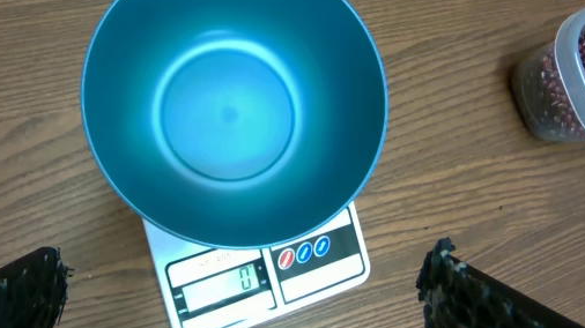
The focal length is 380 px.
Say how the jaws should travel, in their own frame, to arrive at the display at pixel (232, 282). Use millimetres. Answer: left by 10 / down by 136 / forward by 121
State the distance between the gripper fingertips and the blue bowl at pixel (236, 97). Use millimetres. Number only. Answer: 182
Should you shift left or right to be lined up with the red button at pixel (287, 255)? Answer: right
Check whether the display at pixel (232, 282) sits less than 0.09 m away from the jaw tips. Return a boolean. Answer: False
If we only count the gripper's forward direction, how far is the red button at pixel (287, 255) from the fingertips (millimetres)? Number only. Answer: 136
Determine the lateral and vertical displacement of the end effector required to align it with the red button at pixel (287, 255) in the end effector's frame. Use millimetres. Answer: right by 28 / down by 125
